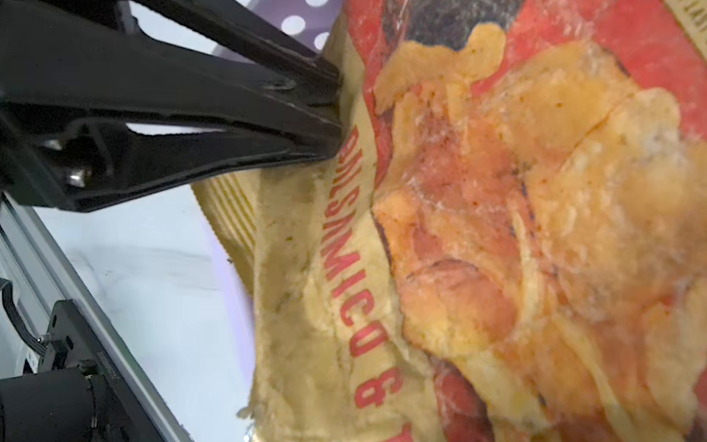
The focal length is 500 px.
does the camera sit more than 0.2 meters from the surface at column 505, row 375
no
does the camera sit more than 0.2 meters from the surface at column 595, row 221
no
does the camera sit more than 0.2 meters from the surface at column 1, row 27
no
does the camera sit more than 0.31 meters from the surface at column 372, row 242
no
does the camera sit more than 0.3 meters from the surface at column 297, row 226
no
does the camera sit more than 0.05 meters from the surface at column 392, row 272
yes
